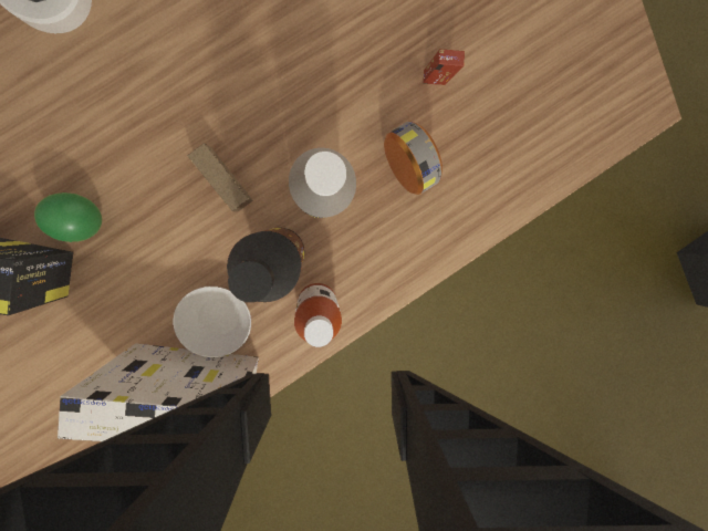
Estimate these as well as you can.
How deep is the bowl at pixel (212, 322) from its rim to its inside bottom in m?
0.02
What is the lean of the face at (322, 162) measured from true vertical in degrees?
90
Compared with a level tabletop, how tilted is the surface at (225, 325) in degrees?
1
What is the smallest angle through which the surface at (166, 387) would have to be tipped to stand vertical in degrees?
0
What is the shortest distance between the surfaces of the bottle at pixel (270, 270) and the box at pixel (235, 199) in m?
0.04
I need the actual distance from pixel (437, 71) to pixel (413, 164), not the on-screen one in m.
0.14
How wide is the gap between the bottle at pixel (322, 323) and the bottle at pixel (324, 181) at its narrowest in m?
0.09
